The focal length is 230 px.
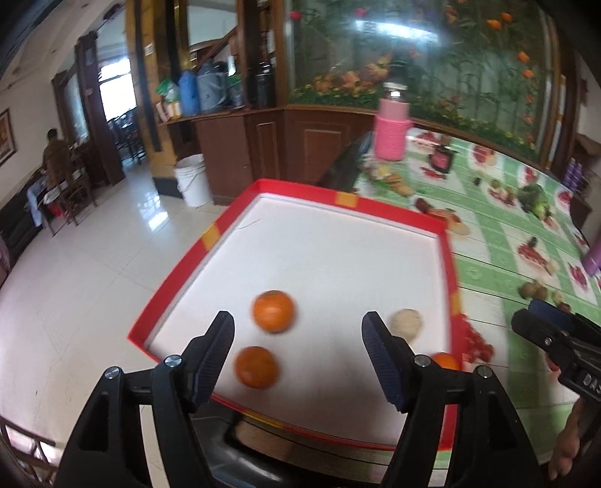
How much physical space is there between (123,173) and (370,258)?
3707mm

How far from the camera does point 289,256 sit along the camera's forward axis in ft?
0.800

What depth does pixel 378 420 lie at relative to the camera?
13.0 centimetres

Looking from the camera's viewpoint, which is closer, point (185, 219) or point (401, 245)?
point (401, 245)

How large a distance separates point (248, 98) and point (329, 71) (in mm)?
523

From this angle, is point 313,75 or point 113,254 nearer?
point 313,75

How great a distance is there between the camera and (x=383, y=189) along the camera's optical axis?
1.246ft

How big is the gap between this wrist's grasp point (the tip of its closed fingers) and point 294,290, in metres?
0.083

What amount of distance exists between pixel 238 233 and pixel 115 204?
272.5cm

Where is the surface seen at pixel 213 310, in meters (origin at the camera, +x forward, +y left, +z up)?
(0.194, 0.076, -0.051)

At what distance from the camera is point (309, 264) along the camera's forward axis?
0.776ft

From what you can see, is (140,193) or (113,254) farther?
(140,193)

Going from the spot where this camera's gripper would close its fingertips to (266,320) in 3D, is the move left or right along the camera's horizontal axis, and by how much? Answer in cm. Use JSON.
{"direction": "left", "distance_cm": 2.2}

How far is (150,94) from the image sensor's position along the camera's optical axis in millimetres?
1246

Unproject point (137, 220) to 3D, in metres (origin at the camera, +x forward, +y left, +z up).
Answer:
(1.688, 1.427, 0.292)

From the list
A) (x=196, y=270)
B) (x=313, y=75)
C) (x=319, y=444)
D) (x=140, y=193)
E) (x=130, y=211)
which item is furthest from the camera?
(x=140, y=193)

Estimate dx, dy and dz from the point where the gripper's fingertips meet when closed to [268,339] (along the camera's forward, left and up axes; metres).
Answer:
(0.047, 0.024, -0.034)

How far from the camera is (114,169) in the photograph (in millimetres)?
2372

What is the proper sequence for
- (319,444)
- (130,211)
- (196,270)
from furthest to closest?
(130,211), (196,270), (319,444)

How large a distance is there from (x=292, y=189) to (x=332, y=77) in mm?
1220

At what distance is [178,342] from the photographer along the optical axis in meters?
0.169

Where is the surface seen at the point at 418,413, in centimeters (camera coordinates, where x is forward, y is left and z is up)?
(4.8, -3.4, -4.5)

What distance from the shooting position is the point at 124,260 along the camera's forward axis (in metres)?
1.332

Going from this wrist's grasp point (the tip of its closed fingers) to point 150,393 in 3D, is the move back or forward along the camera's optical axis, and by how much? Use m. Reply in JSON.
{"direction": "back", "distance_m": 0.074}

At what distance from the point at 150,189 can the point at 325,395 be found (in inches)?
106.65

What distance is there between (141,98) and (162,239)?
1.286 metres

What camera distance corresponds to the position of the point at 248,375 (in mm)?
135
